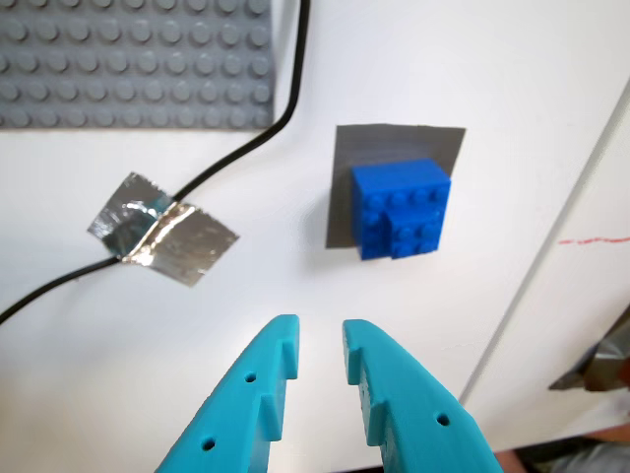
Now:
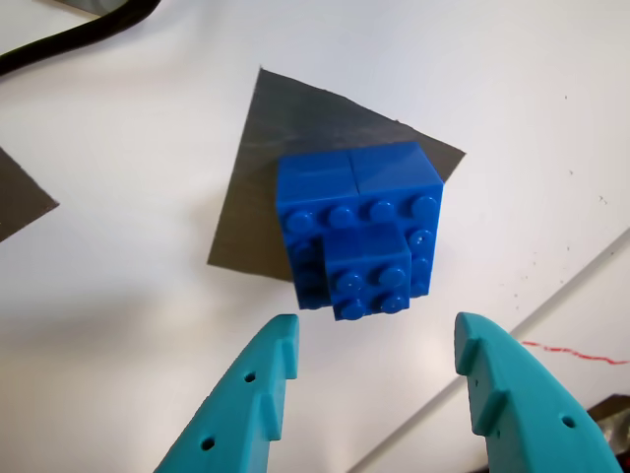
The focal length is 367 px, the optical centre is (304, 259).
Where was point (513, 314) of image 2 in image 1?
[542, 225]
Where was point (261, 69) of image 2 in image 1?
[337, 125]
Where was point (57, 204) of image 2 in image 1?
[239, 236]
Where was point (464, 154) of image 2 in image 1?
[465, 129]
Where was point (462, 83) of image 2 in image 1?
[450, 92]
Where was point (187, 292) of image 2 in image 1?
[313, 271]
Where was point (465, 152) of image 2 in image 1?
[465, 128]
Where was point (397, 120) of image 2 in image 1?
[418, 125]
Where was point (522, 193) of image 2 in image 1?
[513, 139]
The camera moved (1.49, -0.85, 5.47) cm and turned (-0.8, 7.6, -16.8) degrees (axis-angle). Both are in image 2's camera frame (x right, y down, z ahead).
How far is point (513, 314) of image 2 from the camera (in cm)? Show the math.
In image 1: (542, 225)
Lens distortion: small
With the camera's turn undone = (542, 225) rotated by (0.8, -7.6, 16.8) degrees = (479, 281)
Shift in x = 479 - 513 = -34 px
Pixels from centre = 479 - 304 = 175 px
Depth = (focal length * move right - pixels from centre * move ahead) / shift = (367 * 1.49 - 175 * 5.47) / (-34) = (546.83 - 957.25) / (-34) = -410.42 / (-34) = 12.1 cm
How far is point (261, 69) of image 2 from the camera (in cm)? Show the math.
In image 1: (337, 125)
Lens distortion: small
With the camera's turn undone = (337, 125) rotated by (0.8, -7.6, 16.8) degrees = (327, 129)
Shift in x = 327 - 261 = 66 px
Pixels from centre = 327 - 304 = 23 px
Depth = (focal length * move right - pixels from centre * move ahead) / shift = (367 * 1.49 - 23 * 5.47) / 66 = (546.83 - 125.81) / 66 = 421.02 / 66 = 6.4 cm
